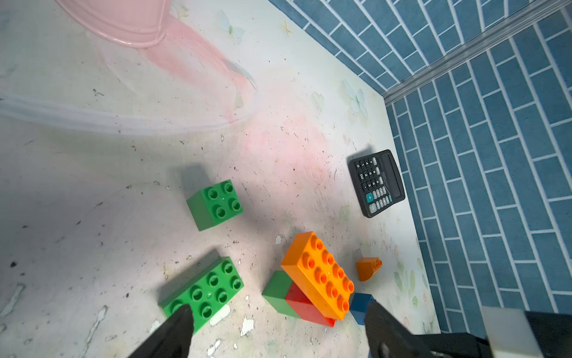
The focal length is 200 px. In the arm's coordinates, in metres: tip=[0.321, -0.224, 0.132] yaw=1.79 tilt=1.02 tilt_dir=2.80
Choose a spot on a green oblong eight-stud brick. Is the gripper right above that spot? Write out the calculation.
Green oblong eight-stud brick: at (202, 289)
Spot straight below the gripper: (200, 289)
Error right in the picture ≈ 0.002 m
Error up in the picture ≈ 0.000 m
Picture right, in the arm's axes = (cos(yaw), sin(yaw)) = (cos(1.79), sin(1.79)) = (-0.217, 0.976)
Picture up, in the arm's axes = (-sin(yaw), cos(yaw)) = (-0.976, -0.217)
Move = error right * picture right + error up * picture up = 0.002 * (-0.217, 0.976) + 0.000 * (-0.976, -0.217) = (0.000, 0.002) m
Target = tip + move = (0.321, -0.224) + (0.000, 0.002) = (0.321, -0.222) m
Distance to move = sqrt(0.000^2 + 0.002^2) = 0.002 m
Lined up (within 0.02 m)? 0.002 < 0.02, so yes
